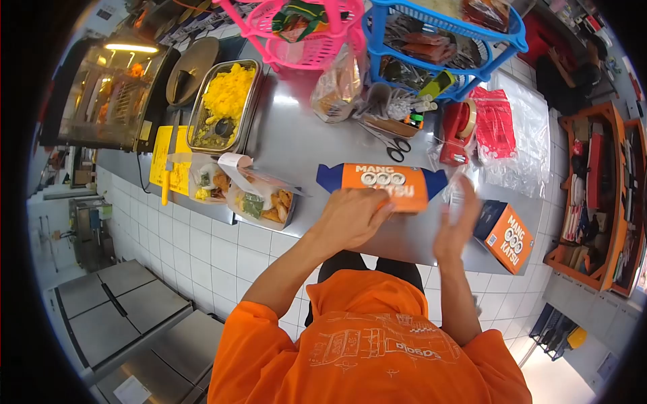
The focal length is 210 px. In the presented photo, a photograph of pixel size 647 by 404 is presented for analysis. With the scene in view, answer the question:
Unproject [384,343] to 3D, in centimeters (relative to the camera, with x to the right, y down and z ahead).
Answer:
(5.7, 21.5, 25.4)

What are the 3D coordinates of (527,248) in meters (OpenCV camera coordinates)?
(0.479, 0.127, 0.377)

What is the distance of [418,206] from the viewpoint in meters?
0.393

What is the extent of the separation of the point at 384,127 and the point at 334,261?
1.859 ft

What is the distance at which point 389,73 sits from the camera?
1.453 feet

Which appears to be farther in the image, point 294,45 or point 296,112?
point 296,112

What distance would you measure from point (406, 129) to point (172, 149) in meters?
0.814

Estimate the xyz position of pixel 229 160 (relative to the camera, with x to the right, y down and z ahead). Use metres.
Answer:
(-0.233, -0.080, 0.360)

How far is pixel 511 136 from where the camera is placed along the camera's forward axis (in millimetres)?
427

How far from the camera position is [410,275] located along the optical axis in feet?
2.367

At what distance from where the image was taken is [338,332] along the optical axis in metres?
0.287

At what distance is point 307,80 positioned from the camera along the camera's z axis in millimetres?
563

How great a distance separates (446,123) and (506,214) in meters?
0.274

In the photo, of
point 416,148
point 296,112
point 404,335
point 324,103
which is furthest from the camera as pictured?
point 296,112

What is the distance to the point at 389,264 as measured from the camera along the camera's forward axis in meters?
0.805

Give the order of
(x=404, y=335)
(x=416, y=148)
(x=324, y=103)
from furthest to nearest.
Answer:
(x=416, y=148) → (x=324, y=103) → (x=404, y=335)

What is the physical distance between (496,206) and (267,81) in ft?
2.504

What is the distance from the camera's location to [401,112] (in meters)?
0.405

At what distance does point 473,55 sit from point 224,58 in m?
0.757

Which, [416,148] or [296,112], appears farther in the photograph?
[296,112]

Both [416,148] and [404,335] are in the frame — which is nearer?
[404,335]

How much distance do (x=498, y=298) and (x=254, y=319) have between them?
198.9 cm

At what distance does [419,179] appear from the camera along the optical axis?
0.405 m
